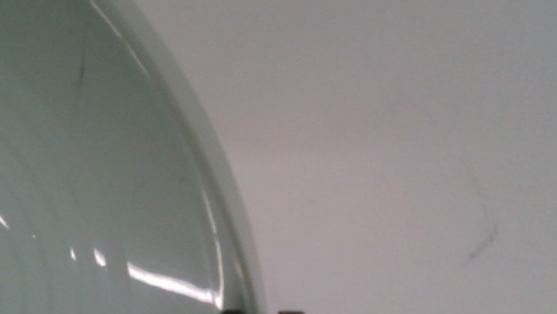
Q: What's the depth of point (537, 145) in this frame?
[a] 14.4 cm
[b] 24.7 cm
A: b
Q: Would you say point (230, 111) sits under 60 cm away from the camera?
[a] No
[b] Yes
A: b
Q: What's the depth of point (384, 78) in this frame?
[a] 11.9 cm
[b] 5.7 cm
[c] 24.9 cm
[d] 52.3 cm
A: c
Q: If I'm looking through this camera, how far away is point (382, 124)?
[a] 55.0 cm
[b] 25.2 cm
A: b
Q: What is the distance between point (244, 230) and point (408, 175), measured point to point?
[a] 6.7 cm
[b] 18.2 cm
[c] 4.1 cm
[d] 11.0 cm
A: a
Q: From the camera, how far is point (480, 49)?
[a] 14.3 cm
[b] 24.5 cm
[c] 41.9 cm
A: b
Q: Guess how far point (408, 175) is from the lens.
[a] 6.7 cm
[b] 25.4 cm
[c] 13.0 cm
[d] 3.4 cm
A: b
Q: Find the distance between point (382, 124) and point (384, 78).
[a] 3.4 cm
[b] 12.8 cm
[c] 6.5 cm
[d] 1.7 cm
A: d
